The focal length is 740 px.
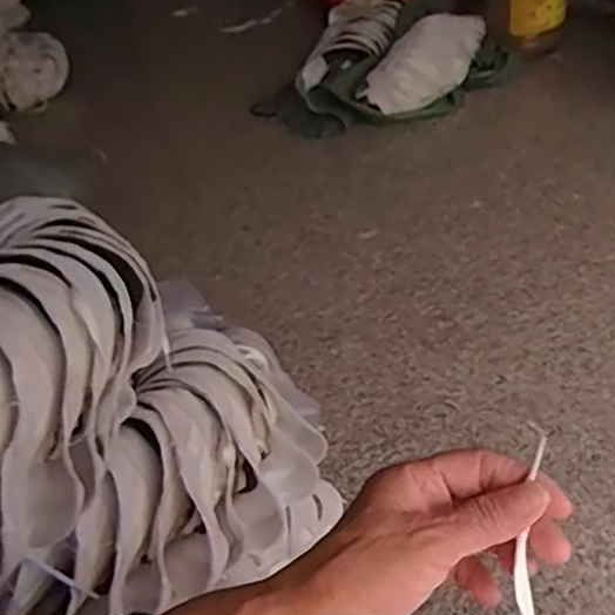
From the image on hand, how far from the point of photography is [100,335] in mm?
546

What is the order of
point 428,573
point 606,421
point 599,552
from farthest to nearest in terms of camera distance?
point 606,421 > point 599,552 > point 428,573

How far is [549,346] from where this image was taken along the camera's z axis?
109.5cm

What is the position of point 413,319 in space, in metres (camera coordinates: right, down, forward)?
(0.170, 0.021, 1.171)

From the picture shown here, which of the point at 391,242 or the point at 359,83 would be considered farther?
the point at 359,83

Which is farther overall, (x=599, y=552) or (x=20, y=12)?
(x=20, y=12)

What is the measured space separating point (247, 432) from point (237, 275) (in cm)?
64.5

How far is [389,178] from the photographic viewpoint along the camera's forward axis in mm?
1473

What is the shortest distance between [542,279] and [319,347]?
38.5 cm

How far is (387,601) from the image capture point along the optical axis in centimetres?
28.7

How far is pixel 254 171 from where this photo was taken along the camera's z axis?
1446mm

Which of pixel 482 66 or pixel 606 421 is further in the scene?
pixel 482 66

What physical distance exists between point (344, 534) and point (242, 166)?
119.5 centimetres

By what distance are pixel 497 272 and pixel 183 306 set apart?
520 mm

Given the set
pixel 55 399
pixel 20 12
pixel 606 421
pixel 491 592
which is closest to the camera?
pixel 491 592

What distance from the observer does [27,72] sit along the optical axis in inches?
61.10

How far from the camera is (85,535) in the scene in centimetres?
55.2

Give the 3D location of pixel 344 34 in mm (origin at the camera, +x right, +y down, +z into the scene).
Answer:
(84, -582, 1661)

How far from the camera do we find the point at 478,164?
146.9 cm

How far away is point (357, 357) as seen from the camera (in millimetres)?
1128

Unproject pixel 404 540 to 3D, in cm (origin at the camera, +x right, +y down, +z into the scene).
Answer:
(4.0, 9.7, 29.7)

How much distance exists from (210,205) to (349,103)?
429 millimetres

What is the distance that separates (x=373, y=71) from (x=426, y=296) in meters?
0.63
